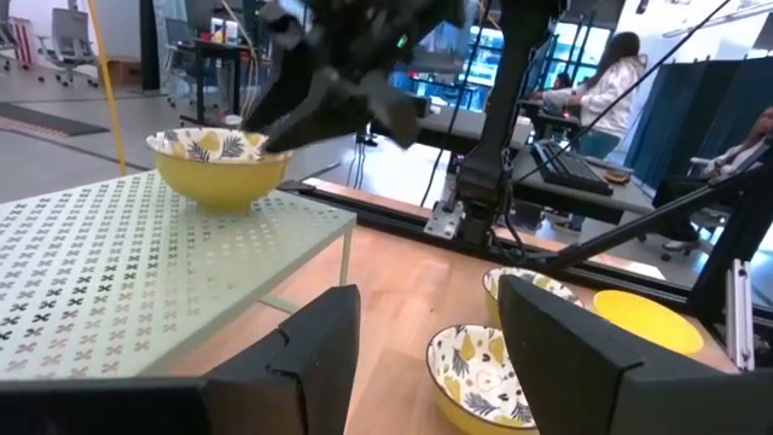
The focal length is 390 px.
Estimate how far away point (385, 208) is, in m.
0.74
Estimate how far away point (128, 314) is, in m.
0.20
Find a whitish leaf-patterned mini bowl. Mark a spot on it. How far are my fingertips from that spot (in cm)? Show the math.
Where the fingertips would meet: pixel (425, 290), depth ≈ 11.0 cm
Whitish leaf-patterned mini bowl: pixel (220, 163), depth ≈ 29.5 cm
Ahead = object depth − fingertip depth = 29.5 − 11.0 = 18.5 cm
Right of the fingertips ≈ -13.8 cm
Down from the fingertips ≈ -6.3 cm
Distance = √(ahead² + right² + down²) = √(18.5² + (-13.8)² + (-6.3)²) = 23.9 cm
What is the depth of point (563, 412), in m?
0.07
